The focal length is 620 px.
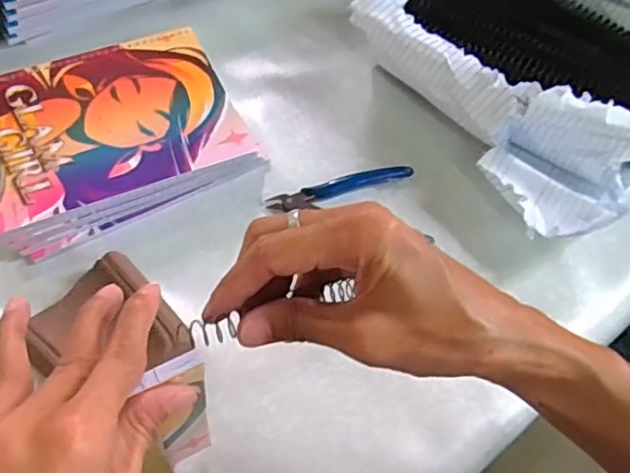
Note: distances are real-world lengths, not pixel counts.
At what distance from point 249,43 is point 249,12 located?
0.142ft

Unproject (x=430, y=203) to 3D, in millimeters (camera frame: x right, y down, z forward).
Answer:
(91, -27, 508)

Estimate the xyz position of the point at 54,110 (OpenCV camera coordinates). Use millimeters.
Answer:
(-204, -99, 466)

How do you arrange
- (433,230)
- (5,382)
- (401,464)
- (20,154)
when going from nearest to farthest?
(5,382)
(401,464)
(20,154)
(433,230)

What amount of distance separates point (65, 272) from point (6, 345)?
19.6cm

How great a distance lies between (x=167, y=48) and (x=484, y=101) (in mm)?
261

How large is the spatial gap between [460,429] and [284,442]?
11.8 cm

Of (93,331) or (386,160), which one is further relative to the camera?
(386,160)

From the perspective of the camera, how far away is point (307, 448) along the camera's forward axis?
0.393 metres

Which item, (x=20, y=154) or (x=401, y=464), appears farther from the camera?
(x=20, y=154)

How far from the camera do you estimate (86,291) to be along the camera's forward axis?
0.403 metres

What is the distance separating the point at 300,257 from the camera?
0.810 feet

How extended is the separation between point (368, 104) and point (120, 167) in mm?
229

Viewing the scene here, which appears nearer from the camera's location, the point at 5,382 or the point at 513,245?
the point at 5,382

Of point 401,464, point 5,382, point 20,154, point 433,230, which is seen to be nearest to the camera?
point 5,382

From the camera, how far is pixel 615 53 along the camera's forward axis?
0.517m

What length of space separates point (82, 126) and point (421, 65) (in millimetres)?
266

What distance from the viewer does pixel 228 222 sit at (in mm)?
479

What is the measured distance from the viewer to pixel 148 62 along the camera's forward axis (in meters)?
0.502

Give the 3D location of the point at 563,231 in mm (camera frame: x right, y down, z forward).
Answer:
(174, -4, 457)

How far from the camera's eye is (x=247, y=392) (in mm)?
402

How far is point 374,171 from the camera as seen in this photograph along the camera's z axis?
517mm

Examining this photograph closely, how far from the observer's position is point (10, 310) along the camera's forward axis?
268 millimetres
